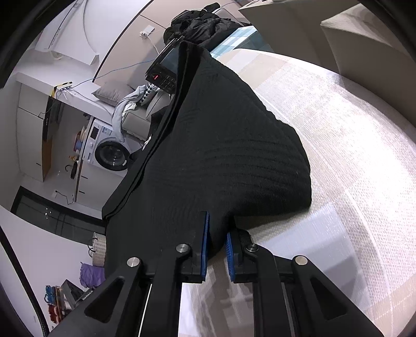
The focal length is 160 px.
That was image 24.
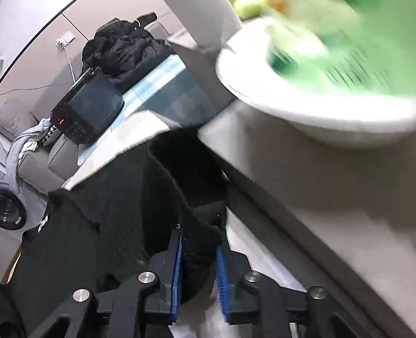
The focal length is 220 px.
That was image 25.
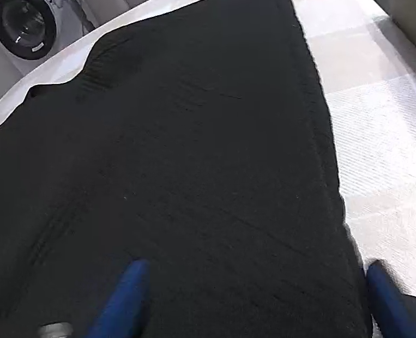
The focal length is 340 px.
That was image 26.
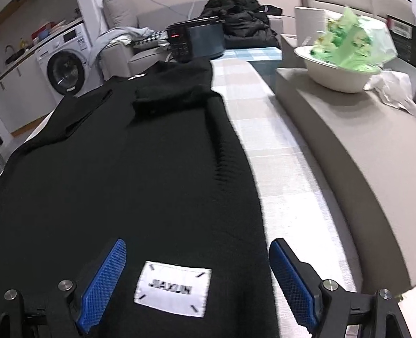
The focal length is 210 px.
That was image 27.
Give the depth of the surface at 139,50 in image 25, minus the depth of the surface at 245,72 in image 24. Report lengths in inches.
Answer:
34.4 in.
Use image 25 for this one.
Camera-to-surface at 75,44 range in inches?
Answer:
72.5 in.
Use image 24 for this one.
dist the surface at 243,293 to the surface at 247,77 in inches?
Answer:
10.3 in.
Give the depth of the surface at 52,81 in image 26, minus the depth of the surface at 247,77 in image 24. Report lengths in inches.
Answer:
12.5 in.
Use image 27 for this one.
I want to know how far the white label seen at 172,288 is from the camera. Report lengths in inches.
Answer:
5.9 in.
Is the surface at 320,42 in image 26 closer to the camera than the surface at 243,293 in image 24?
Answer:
Nope.
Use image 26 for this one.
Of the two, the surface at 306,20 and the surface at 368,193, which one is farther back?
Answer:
The surface at 306,20.
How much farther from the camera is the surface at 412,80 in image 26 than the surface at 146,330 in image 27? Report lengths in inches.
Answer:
2.3 in.
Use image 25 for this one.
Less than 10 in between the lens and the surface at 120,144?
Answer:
Nope.
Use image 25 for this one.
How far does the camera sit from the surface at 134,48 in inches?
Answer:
41.8 in.
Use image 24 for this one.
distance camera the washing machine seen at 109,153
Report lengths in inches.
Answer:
75.9 in.
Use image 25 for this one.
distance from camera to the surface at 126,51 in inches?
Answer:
40.6 in.
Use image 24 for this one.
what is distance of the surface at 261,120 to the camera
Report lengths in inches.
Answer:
4.7 in.
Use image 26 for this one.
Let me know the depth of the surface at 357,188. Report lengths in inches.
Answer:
6.2 in.
